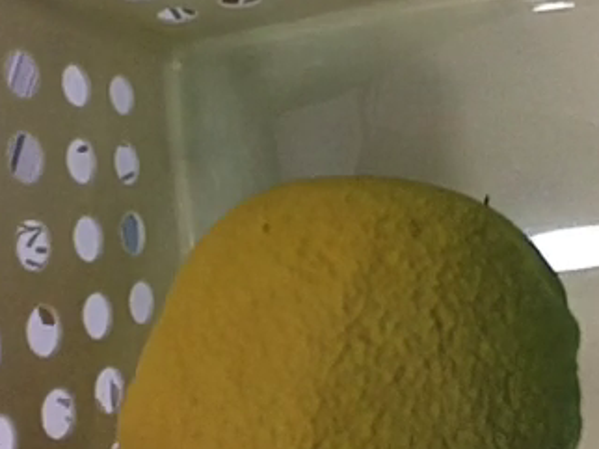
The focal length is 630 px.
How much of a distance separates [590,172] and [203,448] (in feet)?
0.327

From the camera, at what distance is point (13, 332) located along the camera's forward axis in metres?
0.099

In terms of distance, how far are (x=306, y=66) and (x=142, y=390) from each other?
0.089 m

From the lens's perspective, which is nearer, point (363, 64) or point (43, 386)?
point (43, 386)

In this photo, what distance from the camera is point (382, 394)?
0.063 meters

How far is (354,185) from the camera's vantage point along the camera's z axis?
0.250 feet

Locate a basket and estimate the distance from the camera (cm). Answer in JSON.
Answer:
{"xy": [28, 69], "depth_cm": 10.5}

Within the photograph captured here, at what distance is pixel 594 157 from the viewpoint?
0.124 m

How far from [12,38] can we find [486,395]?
9.4 centimetres

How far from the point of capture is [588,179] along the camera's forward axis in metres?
0.125

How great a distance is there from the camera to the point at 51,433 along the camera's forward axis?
104mm

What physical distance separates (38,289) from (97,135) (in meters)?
0.035

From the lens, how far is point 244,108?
0.144 m

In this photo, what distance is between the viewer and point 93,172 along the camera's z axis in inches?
4.78

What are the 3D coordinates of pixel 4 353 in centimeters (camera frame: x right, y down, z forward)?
(-4.8, 2.2, 9.6)

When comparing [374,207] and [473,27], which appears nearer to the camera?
[374,207]

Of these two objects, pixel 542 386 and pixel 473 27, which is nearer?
pixel 542 386

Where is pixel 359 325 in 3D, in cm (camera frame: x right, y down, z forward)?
(0.6, 1.0, 6.5)
